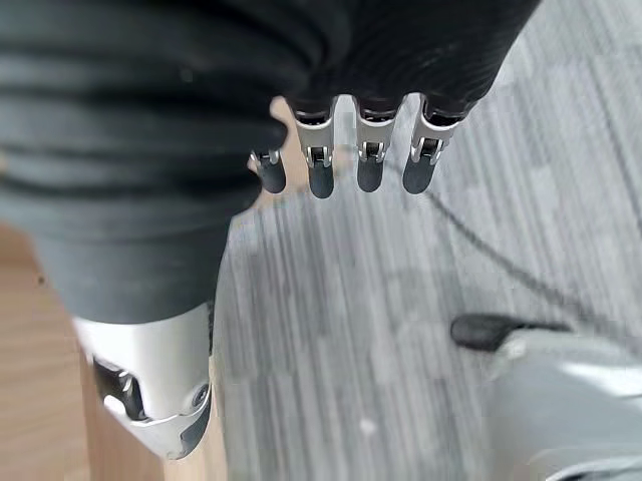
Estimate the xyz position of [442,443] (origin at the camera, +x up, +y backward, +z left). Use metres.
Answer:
(-0.336, -0.568, -0.250)

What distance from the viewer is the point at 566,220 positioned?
1.794 ft

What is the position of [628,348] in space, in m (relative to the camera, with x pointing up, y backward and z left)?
(-0.147, -0.498, -0.520)

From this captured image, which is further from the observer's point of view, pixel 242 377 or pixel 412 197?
pixel 242 377

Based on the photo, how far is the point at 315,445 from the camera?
64.9cm

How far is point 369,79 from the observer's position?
0.07 m

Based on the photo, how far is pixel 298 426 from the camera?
666 mm

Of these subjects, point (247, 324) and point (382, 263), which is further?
point (247, 324)

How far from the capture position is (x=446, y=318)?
0.59 metres

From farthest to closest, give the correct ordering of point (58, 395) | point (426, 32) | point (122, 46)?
point (58, 395)
point (426, 32)
point (122, 46)

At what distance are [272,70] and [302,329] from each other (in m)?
0.67

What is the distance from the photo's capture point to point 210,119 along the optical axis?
0.137 feet

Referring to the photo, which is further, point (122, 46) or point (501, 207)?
point (501, 207)

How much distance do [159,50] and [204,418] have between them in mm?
93

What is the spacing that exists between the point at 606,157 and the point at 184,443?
74.3cm

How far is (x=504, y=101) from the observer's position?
0.60m

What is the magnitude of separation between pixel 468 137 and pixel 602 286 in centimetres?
34.1

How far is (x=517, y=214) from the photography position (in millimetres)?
573

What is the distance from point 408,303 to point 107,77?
0.64 meters

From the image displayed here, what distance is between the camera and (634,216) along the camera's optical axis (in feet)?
1.69

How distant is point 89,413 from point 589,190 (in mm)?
1148

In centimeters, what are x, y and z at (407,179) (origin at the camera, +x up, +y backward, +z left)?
(4.2, -17.6, -5.8)

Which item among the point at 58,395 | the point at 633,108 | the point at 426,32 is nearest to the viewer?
the point at 426,32
